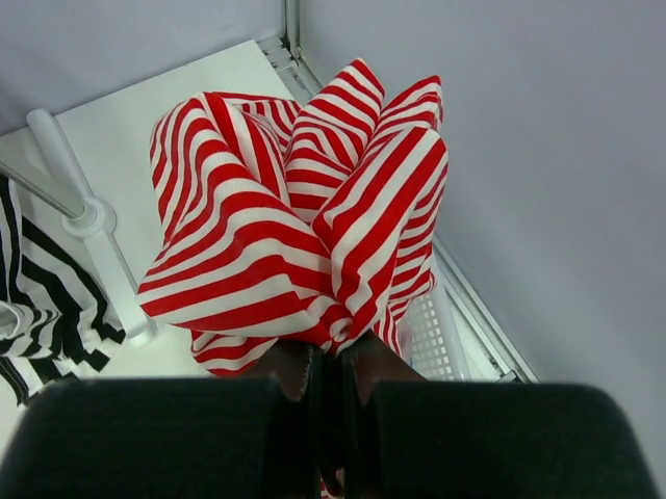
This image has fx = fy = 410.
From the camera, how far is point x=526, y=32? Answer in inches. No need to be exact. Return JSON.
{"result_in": 13}
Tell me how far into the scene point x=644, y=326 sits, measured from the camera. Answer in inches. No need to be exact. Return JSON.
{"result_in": 15}
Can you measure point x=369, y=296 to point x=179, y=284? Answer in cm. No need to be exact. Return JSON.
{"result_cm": 5}
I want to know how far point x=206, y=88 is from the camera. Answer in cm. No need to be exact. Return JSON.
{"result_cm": 63}
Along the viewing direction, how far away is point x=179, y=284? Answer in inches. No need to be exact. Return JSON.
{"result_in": 4}
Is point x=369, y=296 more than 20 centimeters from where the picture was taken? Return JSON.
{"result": false}
